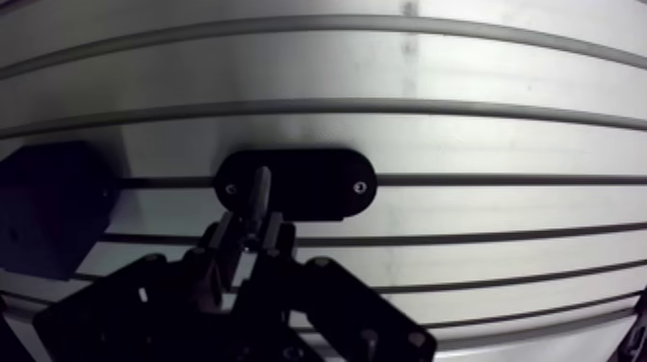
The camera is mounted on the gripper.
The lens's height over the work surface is 214 mm.
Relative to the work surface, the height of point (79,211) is 33 mm.
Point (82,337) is 157 mm above the work surface.
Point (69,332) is 158 mm above the work surface.
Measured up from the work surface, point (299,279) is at 117 mm.
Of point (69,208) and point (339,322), point (69,208) is lower.
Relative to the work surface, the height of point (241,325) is 152 mm.
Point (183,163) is 0 mm above the work surface.
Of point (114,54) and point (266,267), point (114,54) is lower.
